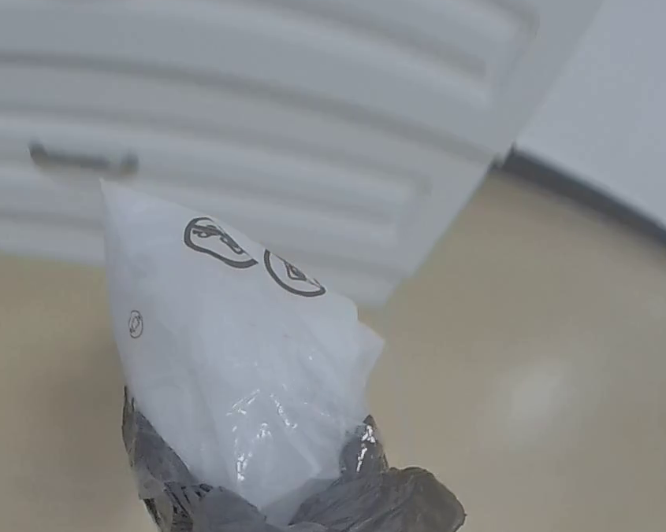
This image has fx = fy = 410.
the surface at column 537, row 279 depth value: 0.887 metres
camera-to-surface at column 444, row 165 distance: 0.424 metres
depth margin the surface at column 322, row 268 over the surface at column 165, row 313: 0.428 metres
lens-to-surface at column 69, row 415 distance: 0.329 metres
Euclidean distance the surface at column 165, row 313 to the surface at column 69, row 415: 0.343 metres
